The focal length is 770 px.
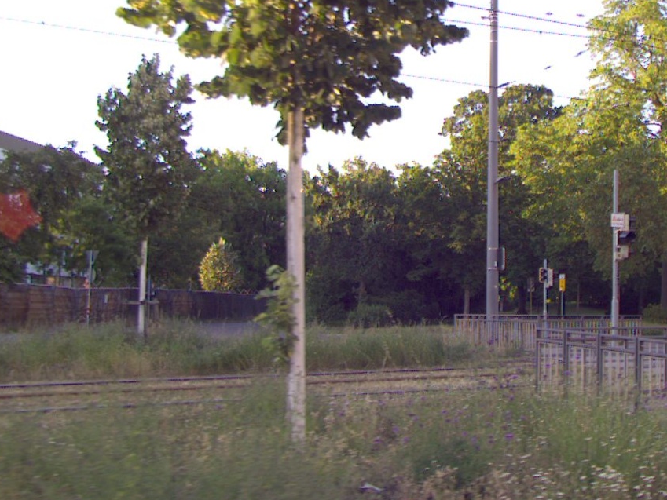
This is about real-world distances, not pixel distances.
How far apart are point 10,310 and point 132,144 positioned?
860 inches

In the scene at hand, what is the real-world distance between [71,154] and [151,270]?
1982cm

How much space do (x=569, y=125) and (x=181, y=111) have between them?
3003cm

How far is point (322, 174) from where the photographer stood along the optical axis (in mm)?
46173

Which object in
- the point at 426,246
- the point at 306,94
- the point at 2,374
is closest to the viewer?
the point at 306,94

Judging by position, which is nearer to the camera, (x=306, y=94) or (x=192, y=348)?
(x=306, y=94)

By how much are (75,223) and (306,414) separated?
40.8 metres

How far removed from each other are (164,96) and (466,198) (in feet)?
102

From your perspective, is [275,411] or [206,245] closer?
[275,411]

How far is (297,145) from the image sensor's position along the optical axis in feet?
20.5

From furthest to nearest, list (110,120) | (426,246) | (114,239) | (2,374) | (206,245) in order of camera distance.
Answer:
(206,245)
(114,239)
(426,246)
(110,120)
(2,374)

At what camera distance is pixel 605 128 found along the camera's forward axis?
4203cm

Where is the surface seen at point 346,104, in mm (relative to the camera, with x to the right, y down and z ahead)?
(117, -1140, 6418)

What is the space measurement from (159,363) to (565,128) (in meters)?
33.1

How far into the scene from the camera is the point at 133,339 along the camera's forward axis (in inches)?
641

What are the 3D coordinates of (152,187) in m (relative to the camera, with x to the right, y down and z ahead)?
(-3.78, -1.25, 16.96)

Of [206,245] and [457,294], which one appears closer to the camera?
[457,294]

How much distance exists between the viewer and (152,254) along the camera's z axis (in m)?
55.7

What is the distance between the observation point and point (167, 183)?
57.5 feet

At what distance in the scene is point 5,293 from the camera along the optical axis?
120 ft

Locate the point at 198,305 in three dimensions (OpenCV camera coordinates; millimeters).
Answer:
(-10315, 4196, 61621)

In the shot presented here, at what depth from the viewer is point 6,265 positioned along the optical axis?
3644cm

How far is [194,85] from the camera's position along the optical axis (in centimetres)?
646
